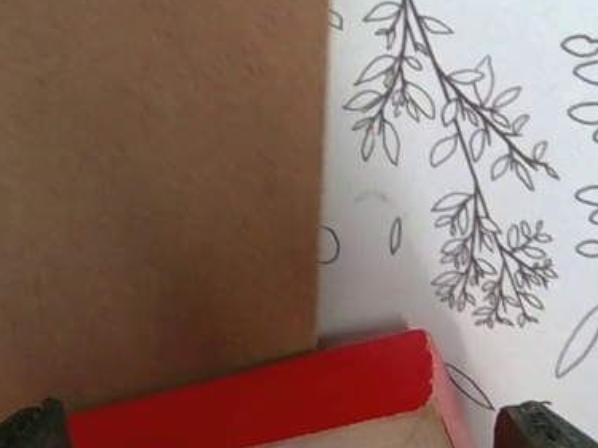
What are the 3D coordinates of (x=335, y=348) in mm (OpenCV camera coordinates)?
(6, 20, 111)

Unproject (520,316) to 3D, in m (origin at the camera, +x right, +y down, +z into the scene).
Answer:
(0.034, 0.014, 0.108)

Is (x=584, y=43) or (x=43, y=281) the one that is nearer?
(x=584, y=43)

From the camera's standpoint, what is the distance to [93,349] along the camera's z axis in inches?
4.67

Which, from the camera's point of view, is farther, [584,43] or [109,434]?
[109,434]

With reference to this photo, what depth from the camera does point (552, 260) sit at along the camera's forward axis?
0.10 m

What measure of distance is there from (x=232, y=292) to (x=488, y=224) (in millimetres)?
41

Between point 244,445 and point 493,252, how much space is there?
4.6 cm

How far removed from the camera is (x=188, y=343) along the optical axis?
0.12 meters

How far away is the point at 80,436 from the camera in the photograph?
0.12 meters

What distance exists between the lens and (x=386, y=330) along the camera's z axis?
112 millimetres

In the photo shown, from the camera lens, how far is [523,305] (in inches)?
4.22

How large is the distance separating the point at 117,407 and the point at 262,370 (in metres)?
0.03

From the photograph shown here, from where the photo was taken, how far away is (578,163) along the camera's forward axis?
0.10 metres

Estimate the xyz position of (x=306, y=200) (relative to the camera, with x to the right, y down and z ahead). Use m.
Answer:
(0.001, -0.004, 0.106)

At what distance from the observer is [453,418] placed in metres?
0.10

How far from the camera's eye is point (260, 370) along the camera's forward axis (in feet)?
0.37

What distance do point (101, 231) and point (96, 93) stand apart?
0.89 inches

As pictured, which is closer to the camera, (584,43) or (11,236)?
(584,43)

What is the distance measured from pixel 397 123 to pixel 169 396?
0.191 ft

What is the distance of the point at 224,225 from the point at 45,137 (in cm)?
3.1
